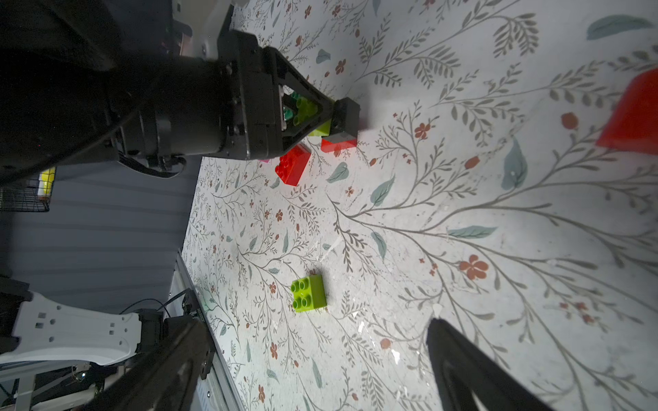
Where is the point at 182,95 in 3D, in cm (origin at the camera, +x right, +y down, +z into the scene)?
(-8.0, -5.8, 13.6)

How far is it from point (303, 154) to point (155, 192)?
57.3cm

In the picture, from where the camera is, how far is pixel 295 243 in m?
0.305

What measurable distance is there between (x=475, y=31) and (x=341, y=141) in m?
0.132

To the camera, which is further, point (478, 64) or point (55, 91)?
point (478, 64)

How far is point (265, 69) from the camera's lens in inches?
5.98

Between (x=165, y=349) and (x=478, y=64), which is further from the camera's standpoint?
(x=478, y=64)

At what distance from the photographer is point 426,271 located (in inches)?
7.10

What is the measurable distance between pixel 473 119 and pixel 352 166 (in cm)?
11.4

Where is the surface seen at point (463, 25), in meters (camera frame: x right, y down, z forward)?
(0.116, -0.131, 0.183)

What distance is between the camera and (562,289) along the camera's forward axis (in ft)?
0.417

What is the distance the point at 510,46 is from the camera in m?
0.159

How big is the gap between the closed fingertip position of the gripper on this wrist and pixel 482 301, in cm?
12.2

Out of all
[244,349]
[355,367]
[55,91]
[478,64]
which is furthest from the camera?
[244,349]

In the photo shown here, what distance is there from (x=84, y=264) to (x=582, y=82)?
0.925m

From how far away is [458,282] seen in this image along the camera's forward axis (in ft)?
0.538

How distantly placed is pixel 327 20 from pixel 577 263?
0.348 metres

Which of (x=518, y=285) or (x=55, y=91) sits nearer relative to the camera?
(x=55, y=91)

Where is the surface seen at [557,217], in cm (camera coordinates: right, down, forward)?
(13.7, 0.9, 13.2)

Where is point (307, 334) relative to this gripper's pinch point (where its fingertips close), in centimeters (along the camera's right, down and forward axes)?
(-1.4, 9.3, 17.2)

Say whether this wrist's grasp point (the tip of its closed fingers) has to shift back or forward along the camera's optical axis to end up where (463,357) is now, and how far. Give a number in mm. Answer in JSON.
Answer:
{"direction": "back", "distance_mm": 22}

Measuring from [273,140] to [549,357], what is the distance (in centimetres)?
20.0

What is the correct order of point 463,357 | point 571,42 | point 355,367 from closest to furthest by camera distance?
point 463,357
point 571,42
point 355,367

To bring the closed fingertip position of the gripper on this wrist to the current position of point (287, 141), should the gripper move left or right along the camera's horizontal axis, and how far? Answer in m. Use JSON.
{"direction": "left", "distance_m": 0.025}

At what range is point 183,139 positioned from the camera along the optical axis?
0.146 metres

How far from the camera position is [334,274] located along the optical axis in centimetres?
25.0

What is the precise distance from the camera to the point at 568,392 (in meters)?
0.121
